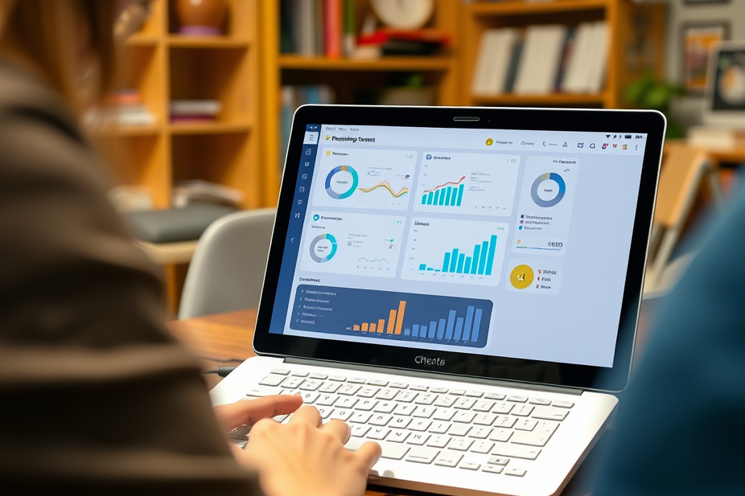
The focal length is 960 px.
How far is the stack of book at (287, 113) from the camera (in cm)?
398.4
